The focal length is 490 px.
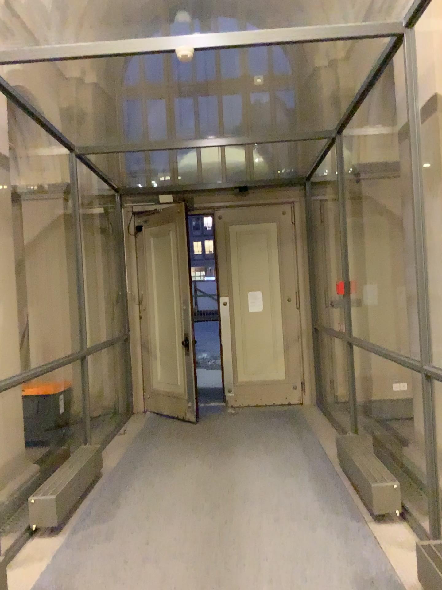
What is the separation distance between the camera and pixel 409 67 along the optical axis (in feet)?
10.0

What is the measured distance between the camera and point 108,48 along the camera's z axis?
304 centimetres

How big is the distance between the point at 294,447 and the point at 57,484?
234cm

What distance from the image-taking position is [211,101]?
4.24m

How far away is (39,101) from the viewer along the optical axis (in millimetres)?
3836

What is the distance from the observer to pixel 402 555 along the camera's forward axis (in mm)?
2859

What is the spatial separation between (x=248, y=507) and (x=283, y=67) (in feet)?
10.7

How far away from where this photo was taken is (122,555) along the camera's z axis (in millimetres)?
3051

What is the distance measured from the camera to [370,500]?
3424 mm

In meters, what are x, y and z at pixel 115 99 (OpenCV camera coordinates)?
(-0.86, -1.55, 4.02)

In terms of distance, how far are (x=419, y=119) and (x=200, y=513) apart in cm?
306

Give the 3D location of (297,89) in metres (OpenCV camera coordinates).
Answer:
(0.63, -1.63, 4.01)

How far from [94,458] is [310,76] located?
3.62 m

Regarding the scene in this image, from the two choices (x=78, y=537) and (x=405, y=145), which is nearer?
(x=405, y=145)

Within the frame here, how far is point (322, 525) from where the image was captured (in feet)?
10.9

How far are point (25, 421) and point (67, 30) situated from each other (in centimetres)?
352

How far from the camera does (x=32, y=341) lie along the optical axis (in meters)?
4.64

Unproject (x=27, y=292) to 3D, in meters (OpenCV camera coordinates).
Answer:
(-1.79, 0.04, 4.55)

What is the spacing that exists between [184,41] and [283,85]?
1.16 m
